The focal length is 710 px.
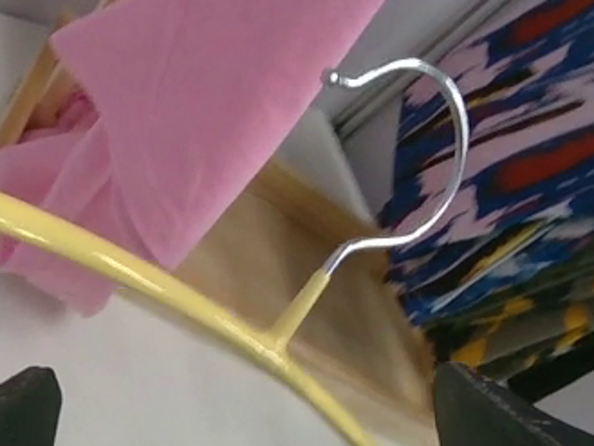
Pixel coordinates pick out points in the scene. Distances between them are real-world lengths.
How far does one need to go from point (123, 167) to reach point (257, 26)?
4.22 inches

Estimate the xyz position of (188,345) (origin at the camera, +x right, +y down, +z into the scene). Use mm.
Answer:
(-94, 105, 599)

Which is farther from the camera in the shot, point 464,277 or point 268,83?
point 464,277

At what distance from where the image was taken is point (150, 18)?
0.36 metres

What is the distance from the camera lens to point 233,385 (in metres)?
0.61

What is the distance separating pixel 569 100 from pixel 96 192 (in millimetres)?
365

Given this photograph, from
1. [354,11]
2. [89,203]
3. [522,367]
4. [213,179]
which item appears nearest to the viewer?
[354,11]

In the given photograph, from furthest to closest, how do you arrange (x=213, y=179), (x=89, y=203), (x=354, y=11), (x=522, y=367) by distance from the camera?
(x=522, y=367) > (x=89, y=203) > (x=213, y=179) > (x=354, y=11)

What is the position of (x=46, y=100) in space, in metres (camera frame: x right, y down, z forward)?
(-0.203, -0.100, 0.567)

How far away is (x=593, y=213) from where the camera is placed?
494mm

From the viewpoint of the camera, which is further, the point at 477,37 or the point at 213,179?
the point at 477,37

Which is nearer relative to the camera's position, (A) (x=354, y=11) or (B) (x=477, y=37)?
(A) (x=354, y=11)

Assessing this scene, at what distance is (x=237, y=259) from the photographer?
0.71m

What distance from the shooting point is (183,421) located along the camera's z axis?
55.0 centimetres

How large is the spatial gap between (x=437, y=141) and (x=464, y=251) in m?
0.12

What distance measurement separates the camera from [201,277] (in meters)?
0.65

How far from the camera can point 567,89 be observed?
22.31 inches

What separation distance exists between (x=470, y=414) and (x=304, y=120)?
0.87m

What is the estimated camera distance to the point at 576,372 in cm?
64.0

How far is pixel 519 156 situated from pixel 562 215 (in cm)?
6.8

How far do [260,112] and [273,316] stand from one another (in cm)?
39.3

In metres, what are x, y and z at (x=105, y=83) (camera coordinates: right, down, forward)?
(-0.102, -0.074, 0.374)

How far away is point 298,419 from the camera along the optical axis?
64.4 centimetres
